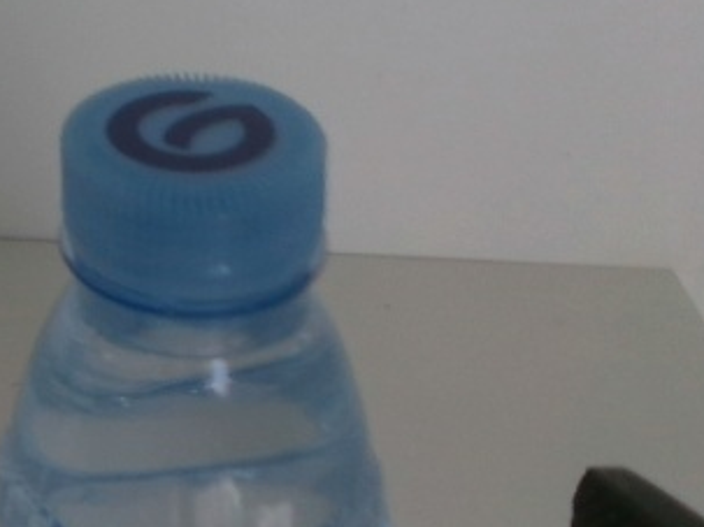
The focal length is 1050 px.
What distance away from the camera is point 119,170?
1.200 ft

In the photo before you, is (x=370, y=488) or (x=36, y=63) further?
(x=36, y=63)

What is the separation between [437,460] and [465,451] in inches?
0.41

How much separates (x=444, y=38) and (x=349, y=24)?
0.03 m

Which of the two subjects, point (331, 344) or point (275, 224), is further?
point (275, 224)

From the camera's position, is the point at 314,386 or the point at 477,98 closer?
the point at 314,386

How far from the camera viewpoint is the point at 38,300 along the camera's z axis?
0.35 m

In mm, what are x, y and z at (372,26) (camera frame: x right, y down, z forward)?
(7, -78, 349)

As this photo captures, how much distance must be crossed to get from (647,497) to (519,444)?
0.22m

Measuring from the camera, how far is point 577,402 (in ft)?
1.14

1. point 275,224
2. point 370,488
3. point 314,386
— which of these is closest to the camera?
point 370,488

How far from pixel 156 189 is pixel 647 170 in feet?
0.57

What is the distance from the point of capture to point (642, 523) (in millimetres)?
104

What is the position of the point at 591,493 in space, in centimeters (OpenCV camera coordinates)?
(2.4, 2.4, 11.5)

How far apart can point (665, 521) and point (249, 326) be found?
0.26 m

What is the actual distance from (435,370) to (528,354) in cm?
3.4

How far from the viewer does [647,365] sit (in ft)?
1.21

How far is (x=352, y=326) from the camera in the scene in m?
0.36

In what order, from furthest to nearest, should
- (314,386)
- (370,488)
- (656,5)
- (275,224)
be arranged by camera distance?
(275,224) > (656,5) > (314,386) > (370,488)

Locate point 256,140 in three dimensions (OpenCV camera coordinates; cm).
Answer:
(-3.3, -4.3, 36.7)

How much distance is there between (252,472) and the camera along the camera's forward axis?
0.984 feet

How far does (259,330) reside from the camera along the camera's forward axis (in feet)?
1.17

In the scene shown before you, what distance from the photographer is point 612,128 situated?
0.38 meters
